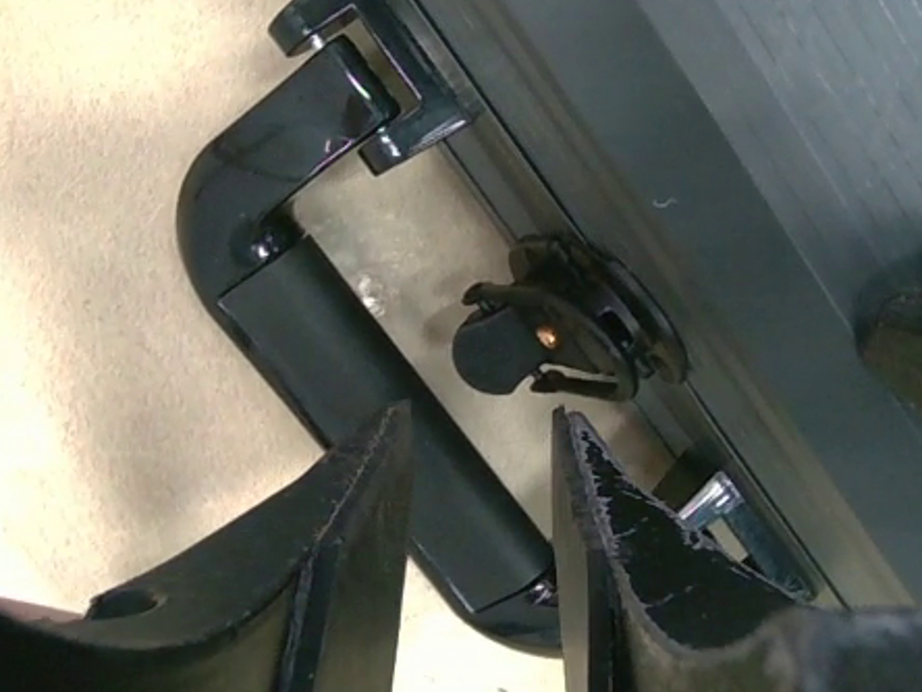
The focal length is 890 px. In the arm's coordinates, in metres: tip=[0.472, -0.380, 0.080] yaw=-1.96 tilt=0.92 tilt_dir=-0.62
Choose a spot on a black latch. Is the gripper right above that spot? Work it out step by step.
Black latch: pixel (567, 327)
Going straight down, the gripper lands at: (433, 403)
Offset right in the image ≈ 0.018 m
Offset up in the image ≈ 0.016 m
Image right, in the arm's axes = (cos(yaw), sin(yaw)) = (cos(-1.96), sin(-1.96)) = (-0.379, -0.925)
Image up, in the arm's axes = (-sin(yaw), cos(yaw)) = (0.925, -0.379)
Move = offset right × image right + offset up × image up = 0.018 × (-0.379, -0.925) + 0.016 × (0.925, -0.379) = (0.008, -0.023) m
Target = tip + move = (0.472, -0.380) + (0.008, -0.023) = (0.480, -0.403) m
Length of the move = √(0.008² + (-0.023)²) = 0.024 m
Lined up (within 0.02 m)? 0.024 ≥ 0.02, so no
